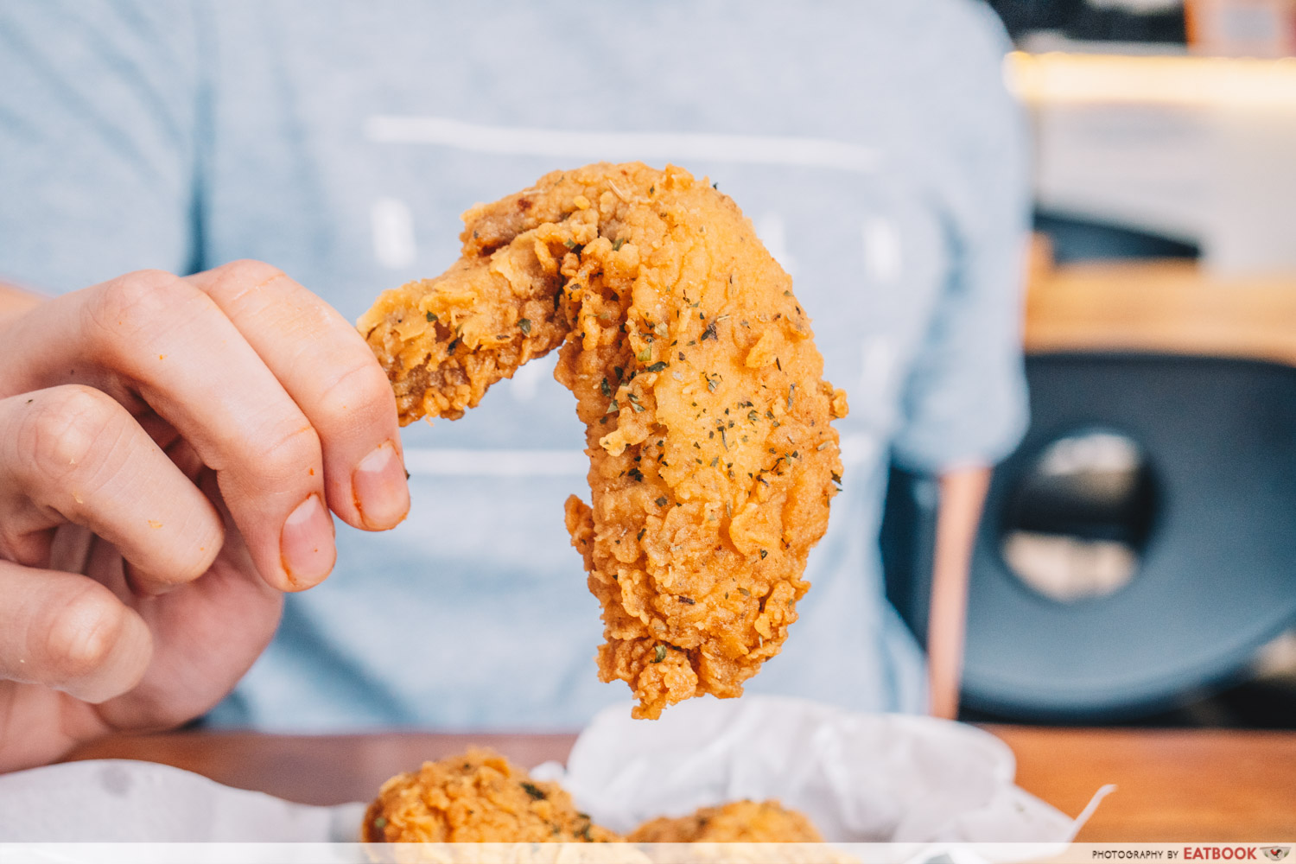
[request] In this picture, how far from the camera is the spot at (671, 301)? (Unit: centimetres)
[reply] ~19.9cm
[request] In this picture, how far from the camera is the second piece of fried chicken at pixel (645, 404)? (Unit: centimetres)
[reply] ~20.1cm
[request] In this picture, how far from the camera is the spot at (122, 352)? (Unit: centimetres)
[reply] ~20.3cm
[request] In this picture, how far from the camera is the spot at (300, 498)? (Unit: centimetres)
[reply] ~20.8cm
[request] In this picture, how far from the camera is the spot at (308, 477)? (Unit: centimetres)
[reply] ~20.7cm
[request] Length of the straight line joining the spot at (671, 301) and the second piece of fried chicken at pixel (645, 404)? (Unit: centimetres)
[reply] ~1.9cm
